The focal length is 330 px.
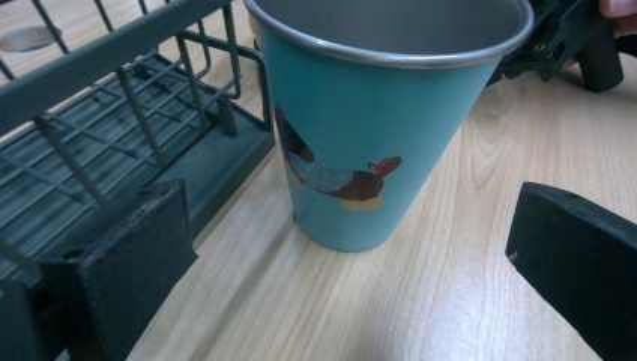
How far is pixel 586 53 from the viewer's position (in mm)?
242

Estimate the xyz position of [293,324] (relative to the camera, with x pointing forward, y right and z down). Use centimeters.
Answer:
(14.3, -1.1, 6.3)

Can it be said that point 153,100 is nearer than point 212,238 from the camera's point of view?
No

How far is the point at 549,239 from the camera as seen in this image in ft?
0.247

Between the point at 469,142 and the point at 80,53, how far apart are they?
21.6 centimetres

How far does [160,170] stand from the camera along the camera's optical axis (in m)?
0.166

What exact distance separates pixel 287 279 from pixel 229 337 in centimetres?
3.5

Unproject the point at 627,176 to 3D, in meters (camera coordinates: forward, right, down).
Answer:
(0.207, 0.197, -0.003)

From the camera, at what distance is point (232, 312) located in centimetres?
14.5

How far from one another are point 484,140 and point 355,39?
5.11 inches

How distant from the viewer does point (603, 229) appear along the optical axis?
0.064m

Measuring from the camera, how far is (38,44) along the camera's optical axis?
0.305 meters

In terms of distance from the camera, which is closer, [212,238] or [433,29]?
[433,29]

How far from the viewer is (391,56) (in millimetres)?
72

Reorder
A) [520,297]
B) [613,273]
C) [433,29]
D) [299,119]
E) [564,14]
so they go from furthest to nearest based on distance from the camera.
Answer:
1. [564,14]
2. [520,297]
3. [433,29]
4. [299,119]
5. [613,273]

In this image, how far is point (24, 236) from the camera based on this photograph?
13.6cm

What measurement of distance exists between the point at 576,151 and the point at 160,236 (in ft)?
0.851

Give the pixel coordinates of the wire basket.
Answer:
[113, 151]
